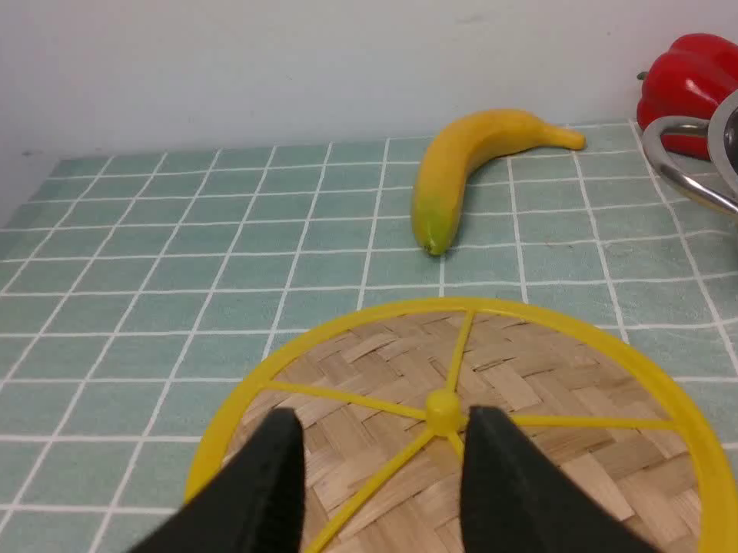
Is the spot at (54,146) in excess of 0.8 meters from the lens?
nope
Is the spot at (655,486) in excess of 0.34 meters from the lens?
nope
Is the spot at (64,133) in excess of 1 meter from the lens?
nope
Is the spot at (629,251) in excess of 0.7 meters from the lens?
nope
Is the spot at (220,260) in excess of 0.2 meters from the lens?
yep
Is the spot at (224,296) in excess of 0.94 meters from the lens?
nope
